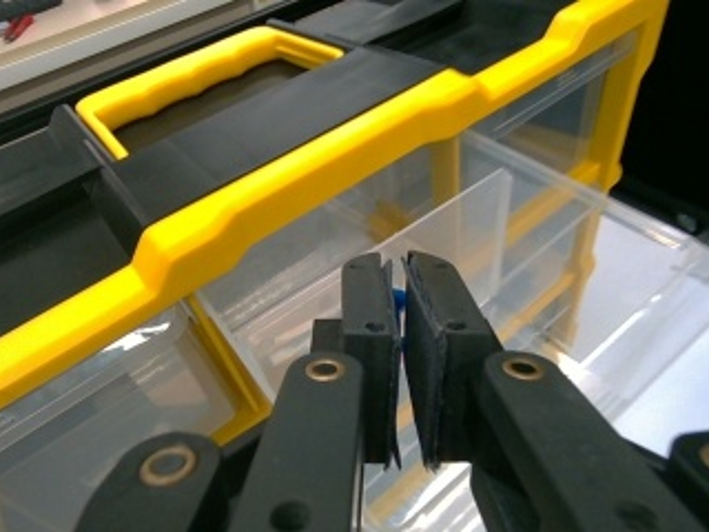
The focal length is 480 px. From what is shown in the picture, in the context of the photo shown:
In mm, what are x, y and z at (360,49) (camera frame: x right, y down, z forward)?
(2, -95, 210)

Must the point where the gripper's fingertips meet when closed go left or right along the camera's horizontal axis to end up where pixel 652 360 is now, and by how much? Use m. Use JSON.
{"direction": "right", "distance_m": 0.066}

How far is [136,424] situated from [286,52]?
0.615 feet

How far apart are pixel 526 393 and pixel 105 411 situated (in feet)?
0.467

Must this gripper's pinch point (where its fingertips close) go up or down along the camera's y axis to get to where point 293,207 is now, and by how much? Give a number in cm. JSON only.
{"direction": "up", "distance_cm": 2.5}

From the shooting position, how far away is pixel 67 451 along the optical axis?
0.156 meters

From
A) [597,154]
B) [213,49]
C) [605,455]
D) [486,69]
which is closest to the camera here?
[605,455]

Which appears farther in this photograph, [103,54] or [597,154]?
[103,54]

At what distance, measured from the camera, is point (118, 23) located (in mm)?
1048

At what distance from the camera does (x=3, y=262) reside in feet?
0.496

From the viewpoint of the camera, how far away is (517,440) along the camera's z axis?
61 millimetres

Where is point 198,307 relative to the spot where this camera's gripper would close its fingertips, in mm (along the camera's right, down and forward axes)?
(-59, 7, 42)

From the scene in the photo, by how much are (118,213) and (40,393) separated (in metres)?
0.057

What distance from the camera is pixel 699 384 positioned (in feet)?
1.316

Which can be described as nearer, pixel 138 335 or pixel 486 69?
pixel 138 335

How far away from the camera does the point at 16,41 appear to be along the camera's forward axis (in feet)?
3.515

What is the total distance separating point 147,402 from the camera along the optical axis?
0.546ft

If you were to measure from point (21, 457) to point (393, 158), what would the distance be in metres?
0.155

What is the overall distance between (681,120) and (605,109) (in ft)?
3.547

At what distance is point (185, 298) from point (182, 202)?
30 millimetres

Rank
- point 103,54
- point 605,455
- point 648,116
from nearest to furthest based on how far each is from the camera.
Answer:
point 605,455 < point 103,54 < point 648,116

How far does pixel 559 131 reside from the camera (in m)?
0.262

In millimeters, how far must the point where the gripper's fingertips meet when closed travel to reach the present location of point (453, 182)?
107

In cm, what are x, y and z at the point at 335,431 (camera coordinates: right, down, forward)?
(-0.2, 2.1, 6.0)

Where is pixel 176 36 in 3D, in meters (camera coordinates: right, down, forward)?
(-0.420, -0.540, 1.111)

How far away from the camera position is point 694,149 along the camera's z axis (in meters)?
1.138

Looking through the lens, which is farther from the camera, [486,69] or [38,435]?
[486,69]
